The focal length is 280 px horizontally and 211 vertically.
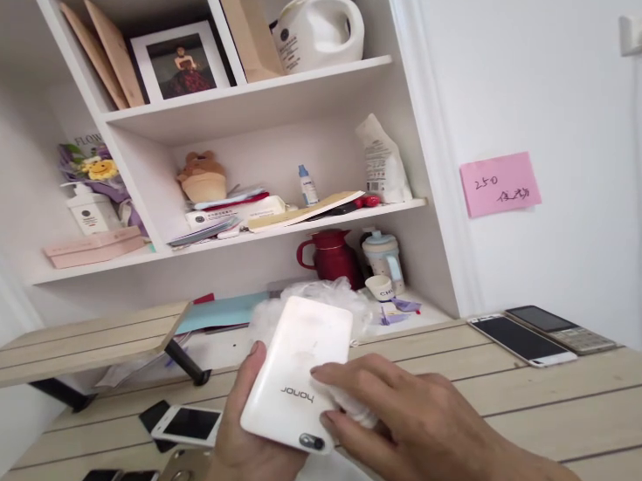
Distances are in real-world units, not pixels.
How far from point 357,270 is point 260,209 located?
0.40 m

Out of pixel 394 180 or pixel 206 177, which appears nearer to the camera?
pixel 394 180

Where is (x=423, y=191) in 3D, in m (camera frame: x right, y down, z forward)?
(0.205, -0.134, 0.590)

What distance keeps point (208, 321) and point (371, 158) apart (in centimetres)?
76.2

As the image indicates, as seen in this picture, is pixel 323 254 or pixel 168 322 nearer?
pixel 168 322

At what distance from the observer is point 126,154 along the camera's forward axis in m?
0.48

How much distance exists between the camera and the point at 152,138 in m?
0.67

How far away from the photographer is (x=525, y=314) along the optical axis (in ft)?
2.11

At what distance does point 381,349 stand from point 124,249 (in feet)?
2.05

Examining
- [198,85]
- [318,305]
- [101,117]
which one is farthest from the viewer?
[198,85]

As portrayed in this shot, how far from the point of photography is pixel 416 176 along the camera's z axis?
0.59 metres

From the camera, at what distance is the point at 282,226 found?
56.2 cm

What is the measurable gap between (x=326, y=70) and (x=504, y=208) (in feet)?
1.62

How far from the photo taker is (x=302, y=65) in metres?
0.48

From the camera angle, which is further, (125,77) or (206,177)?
(206,177)

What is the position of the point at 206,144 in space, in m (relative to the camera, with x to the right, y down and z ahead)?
(-0.339, -0.377, 0.753)

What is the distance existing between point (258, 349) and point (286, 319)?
0.155 ft

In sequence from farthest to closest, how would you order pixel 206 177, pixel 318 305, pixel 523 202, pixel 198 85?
pixel 206 177 → pixel 523 202 → pixel 198 85 → pixel 318 305

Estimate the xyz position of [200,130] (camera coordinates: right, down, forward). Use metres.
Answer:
(-0.339, -0.414, 0.709)

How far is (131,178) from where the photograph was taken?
47.2 cm

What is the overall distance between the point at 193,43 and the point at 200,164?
354mm

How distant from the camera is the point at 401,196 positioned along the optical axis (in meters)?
0.59

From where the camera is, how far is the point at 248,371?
25.8cm
